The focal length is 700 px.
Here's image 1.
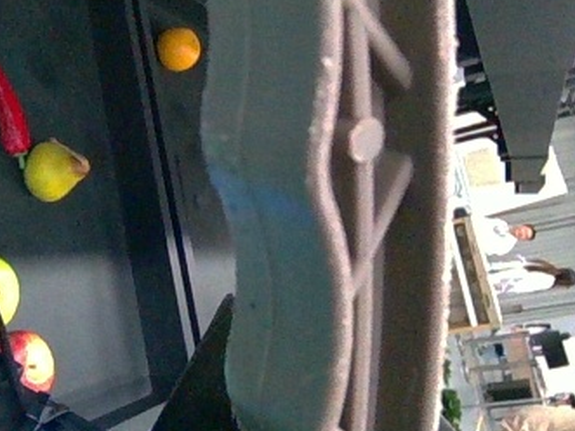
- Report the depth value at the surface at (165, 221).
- Around 95.6 cm.
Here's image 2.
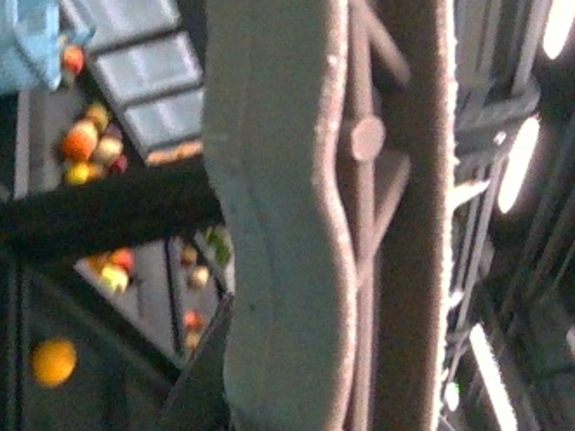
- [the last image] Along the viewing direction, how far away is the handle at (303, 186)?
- Around 6.3 cm.
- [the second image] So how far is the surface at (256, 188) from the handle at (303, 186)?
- Around 0.4 cm.
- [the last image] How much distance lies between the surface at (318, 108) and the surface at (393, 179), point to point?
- Around 1.1 cm.
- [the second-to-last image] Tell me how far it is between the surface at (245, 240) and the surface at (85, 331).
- Around 81.4 cm.
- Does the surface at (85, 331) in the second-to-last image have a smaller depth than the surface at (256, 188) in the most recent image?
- No.
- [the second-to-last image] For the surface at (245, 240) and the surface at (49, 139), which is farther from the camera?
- The surface at (49, 139).
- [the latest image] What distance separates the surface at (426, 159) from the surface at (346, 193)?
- Around 0.8 cm.
